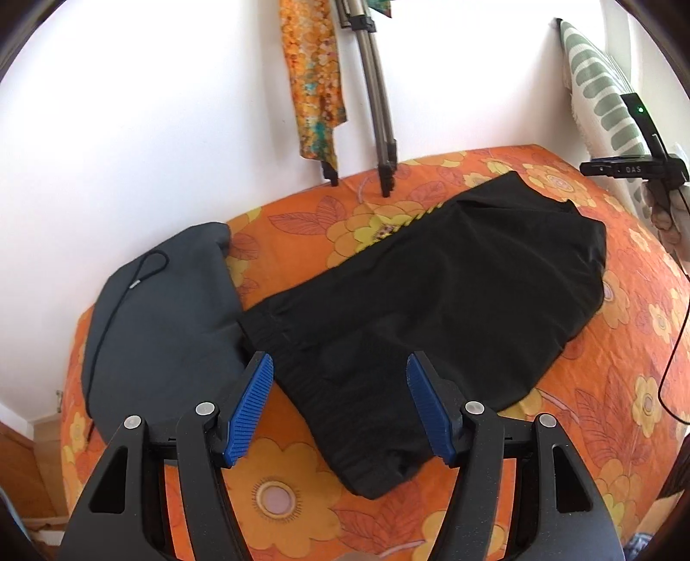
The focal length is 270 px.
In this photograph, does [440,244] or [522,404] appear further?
[440,244]

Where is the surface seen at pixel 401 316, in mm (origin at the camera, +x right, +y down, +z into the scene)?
(55, 26, 233)

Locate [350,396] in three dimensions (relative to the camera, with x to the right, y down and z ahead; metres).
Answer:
(0.008, 0.084, 0.191)

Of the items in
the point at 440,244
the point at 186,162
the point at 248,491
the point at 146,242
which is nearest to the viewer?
the point at 248,491

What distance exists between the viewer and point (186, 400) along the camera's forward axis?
0.178m

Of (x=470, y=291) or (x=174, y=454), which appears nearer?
(x=174, y=454)

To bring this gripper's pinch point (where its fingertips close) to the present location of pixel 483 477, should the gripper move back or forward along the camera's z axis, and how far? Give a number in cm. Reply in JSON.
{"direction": "back", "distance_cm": 8.7}

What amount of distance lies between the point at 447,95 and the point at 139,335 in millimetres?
598

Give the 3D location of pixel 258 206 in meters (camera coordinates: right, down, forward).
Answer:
(-0.135, -0.131, 0.405)

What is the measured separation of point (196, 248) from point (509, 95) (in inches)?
26.75

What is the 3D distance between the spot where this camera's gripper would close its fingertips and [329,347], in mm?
92

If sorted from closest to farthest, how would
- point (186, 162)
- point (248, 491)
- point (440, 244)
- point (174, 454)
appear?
point (174, 454)
point (248, 491)
point (440, 244)
point (186, 162)

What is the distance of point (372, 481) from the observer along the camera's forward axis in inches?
5.70

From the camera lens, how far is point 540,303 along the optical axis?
0.208m

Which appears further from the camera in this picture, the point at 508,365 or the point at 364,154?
the point at 364,154

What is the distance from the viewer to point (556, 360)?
18.1 centimetres

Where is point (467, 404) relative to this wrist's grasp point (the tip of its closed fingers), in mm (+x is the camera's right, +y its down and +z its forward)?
(41, 3, -58)

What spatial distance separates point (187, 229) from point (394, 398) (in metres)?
0.333

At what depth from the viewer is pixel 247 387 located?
0.280 feet

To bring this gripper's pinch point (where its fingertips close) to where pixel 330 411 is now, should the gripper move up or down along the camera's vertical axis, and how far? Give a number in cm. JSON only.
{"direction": "down", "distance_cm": 5.9}

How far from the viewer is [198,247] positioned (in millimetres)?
301

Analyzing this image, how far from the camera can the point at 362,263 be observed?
0.259 meters

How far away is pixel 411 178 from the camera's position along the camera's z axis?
39.9cm

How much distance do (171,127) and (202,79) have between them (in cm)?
7.8

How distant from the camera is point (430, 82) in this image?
0.337m

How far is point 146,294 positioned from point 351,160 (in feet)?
1.215

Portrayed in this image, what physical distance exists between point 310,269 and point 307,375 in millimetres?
137
